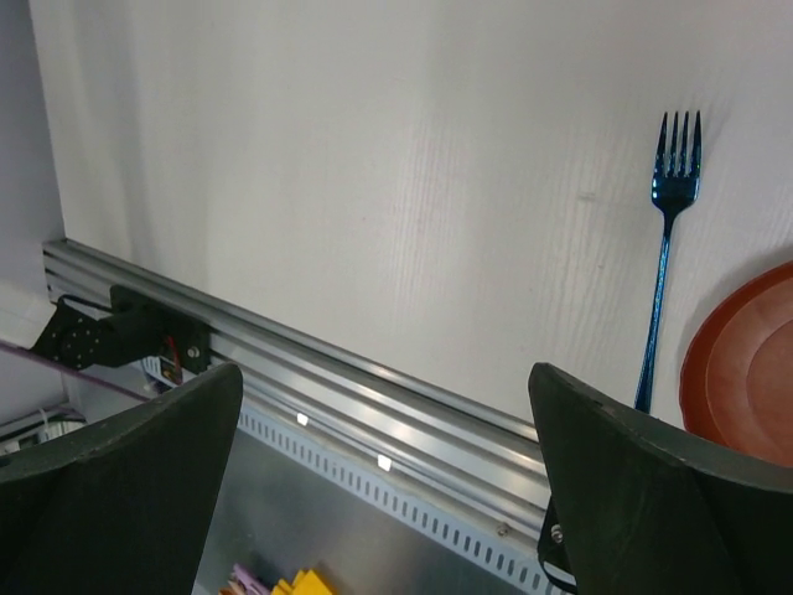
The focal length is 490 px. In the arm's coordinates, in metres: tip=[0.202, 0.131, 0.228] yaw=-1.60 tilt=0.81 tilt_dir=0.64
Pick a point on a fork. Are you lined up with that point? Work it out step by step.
Fork: pixel (675, 189)
Where the gripper would land if it went straight down: (562, 263)
Gap right in the picture ~ 0.060 m
Gap up in the picture ~ 0.051 m
Picture right, in the arm's axes = (cos(yaw), sin(yaw)) = (cos(-1.60), sin(-1.60)) = (-0.029, -1.000)
Picture up, in the arm's axes = (-sin(yaw), cos(yaw)) = (1.000, -0.029)
Move = gap right * picture right + gap up * picture up = 0.060 * (-0.029, -1.000) + 0.051 * (1.000, -0.029) = (0.049, -0.061) m
Target = tip + move = (0.202, 0.131) + (0.049, -0.061) = (0.251, 0.070) m
Distance to move = sqrt(0.049**2 + (-0.061)**2) = 0.078 m
Lined up (within 0.02 m)? 0.078 >= 0.02, so no
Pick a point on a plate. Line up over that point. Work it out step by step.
Plate: pixel (736, 378)
Where the gripper would land if it went straight down: (562, 263)
Gap right in the picture ~ 0.108 m
Gap up in the picture ~ -0.058 m
Picture right, in the arm's axes = (cos(yaw), sin(yaw)) = (cos(-1.60), sin(-1.60)) = (-0.029, -1.000)
Picture up, in the arm's axes = (-sin(yaw), cos(yaw)) = (1.000, -0.029)
Move = gap right * picture right + gap up * picture up = 0.108 * (-0.029, -1.000) + (-0.058) * (1.000, -0.029) = (-0.061, -0.106) m
Target = tip + move = (0.202, 0.131) + (-0.061, -0.106) = (0.141, 0.025) m
Distance to move = sqrt((-0.061)**2 + (-0.106)**2) = 0.122 m
Lined up already (within 0.02 m)? 0.122 >= 0.02, so no
